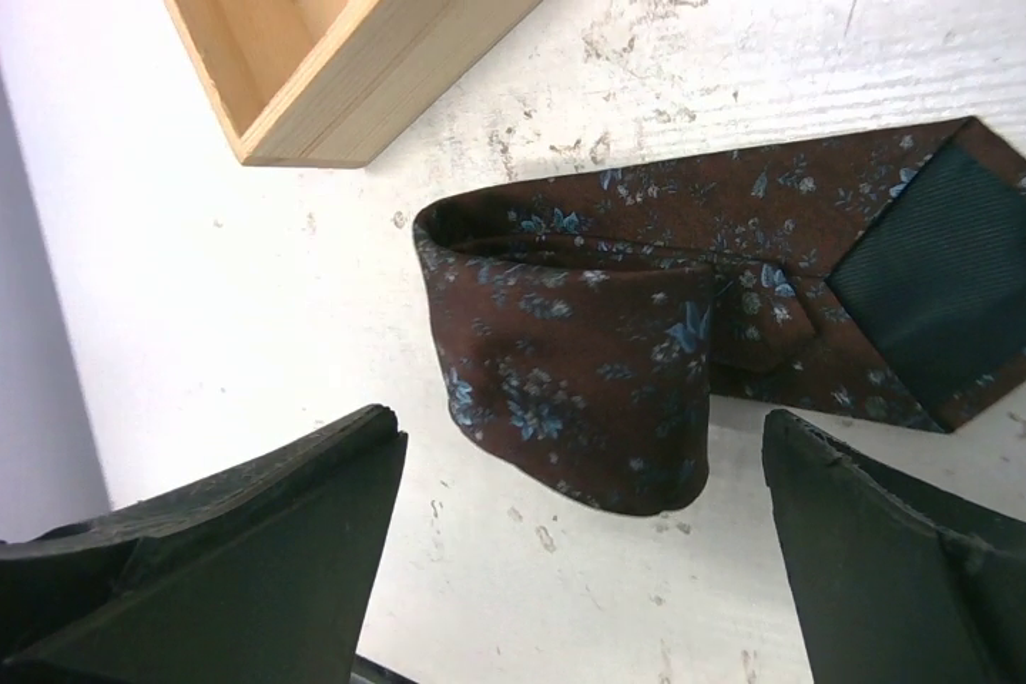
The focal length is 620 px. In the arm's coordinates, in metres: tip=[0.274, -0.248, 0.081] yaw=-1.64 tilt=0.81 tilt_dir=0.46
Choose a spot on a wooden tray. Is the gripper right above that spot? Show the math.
Wooden tray: at (324, 70)
Spot straight below the gripper: (587, 414)
Error right in the picture ≈ -0.097 m
Error up in the picture ≈ 0.092 m
Picture right, in the arm's axes = (cos(yaw), sin(yaw)) = (cos(-1.64), sin(-1.64)) = (-0.069, -0.998)
Picture up, in the arm's axes = (-sin(yaw), cos(yaw)) = (0.998, -0.069)
Move = error right × picture right + error up × picture up = -0.097 × (-0.069, -0.998) + 0.092 × (0.998, -0.069) = (0.099, 0.090) m
Target = tip + move = (0.274, -0.248) + (0.099, 0.090) = (0.373, -0.158) m
Distance to move = √(0.099² + 0.090²) = 0.134 m
Lined up (within 0.02 m)? 0.134 ≥ 0.02, so no
